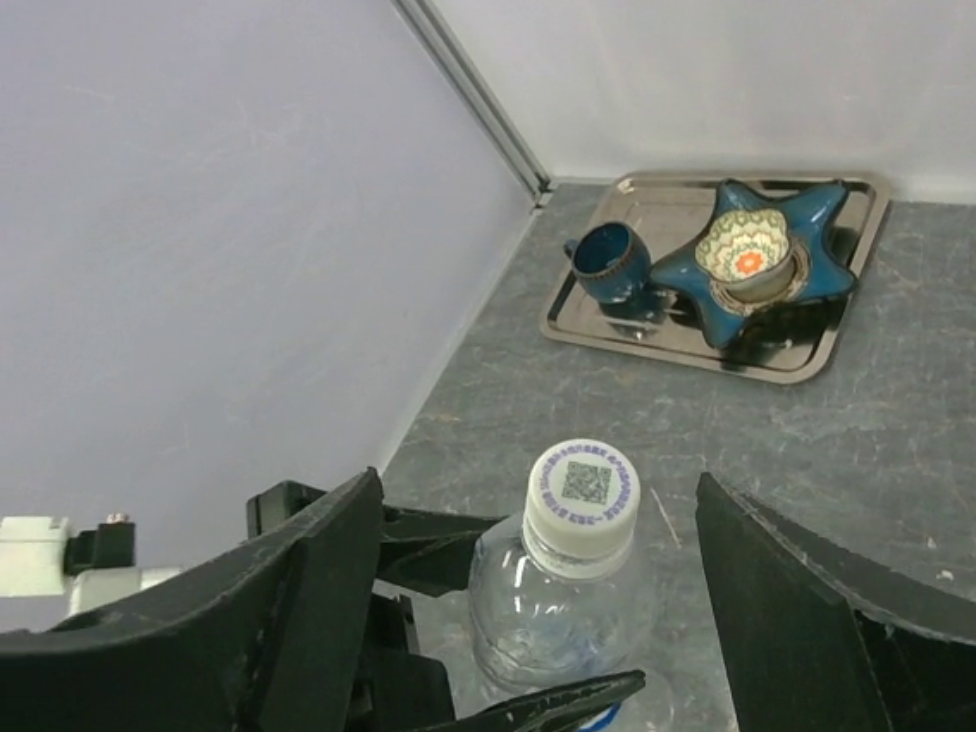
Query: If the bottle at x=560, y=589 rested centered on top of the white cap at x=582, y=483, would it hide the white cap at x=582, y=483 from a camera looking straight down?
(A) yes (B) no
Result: A
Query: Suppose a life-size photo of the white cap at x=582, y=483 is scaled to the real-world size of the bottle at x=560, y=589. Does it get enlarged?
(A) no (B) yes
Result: B
